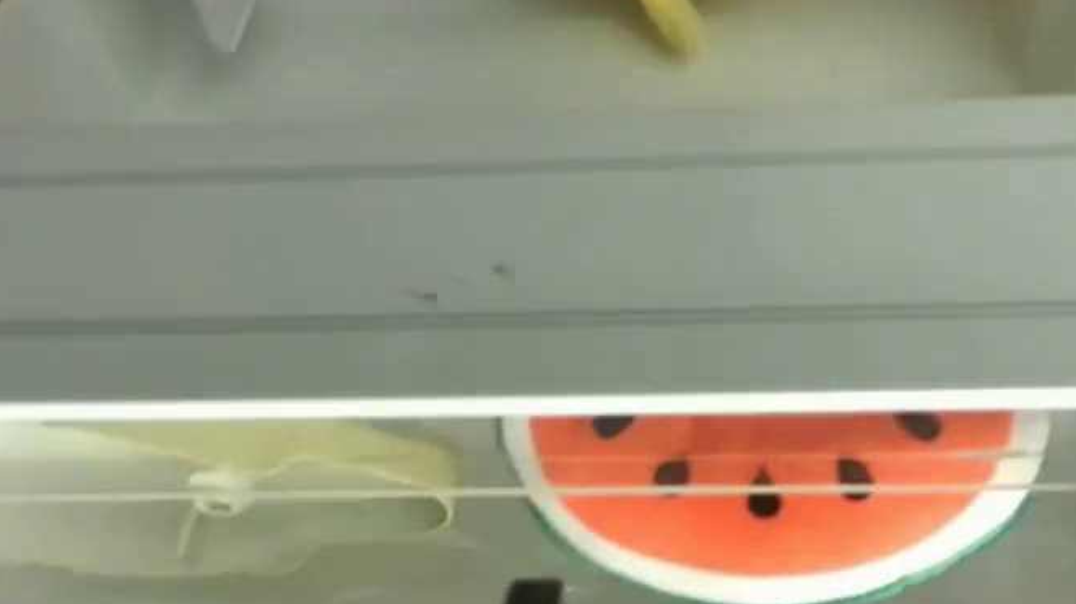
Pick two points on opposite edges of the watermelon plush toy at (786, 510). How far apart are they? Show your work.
Actual size ≈ 11.6 cm
Endpoints: (539, 514), (1017, 508)
Apparent size = sqrt((1017 - 539)^2 + (514 - 508)^2) = 478 px
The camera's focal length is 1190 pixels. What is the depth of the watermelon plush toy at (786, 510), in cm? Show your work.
Distance from the camera = focal length * actual size / apparent size = 1190 * 11.6 / 478 = 28.9 cm
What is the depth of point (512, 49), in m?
0.574
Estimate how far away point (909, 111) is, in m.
0.265
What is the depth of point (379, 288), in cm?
24.4
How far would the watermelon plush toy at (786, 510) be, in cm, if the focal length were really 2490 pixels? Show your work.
Distance from the camera = focal length * actual size / apparent size = 2490 * 11.6 / 478 = 60.4 cm
